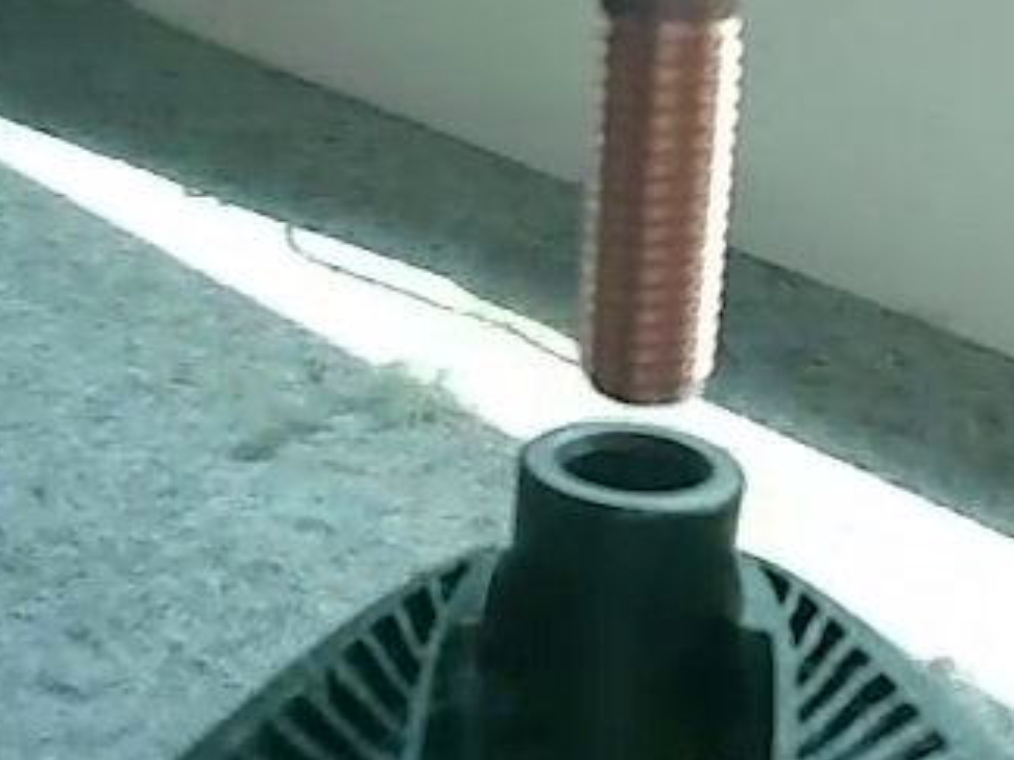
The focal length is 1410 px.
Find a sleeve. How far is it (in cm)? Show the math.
Pixel: (621, 664)
Edges: (483, 656), (743, 656)
Size in pixels = 743 - 483 = 260 px
Actual size ≈ 2.2 cm
Depth = focal length × actual size / size in pixels = 1410 × 2.2 / 260 = 11.9 cm
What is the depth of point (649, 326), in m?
0.122
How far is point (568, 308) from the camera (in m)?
0.492
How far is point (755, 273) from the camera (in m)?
0.540
